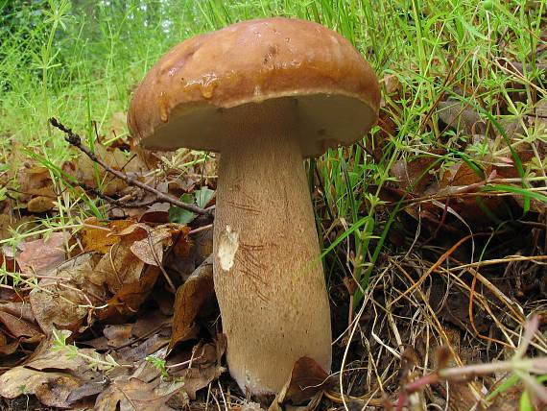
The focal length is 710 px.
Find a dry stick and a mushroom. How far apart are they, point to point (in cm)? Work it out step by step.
Dry stick: pixel (120, 175), depth ~ 41.2 cm
Mushroom: pixel (263, 173), depth ~ 33.7 cm
Gap in the image plane ~ 8.4 cm
Depth gap = 41.2 - 33.7 = 7.5 cm
Straight-line distance = sqrt(gap in the image plane**2 + depth gap**2) = sqrt(8.4**2 + 7.5**2) = 11.3 cm
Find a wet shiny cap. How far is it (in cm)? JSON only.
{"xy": [256, 81], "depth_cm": 28.2}
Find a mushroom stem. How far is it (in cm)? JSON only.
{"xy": [269, 252], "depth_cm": 33.3}
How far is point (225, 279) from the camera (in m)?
0.345
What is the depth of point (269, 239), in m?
0.335
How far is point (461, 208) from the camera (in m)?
0.357
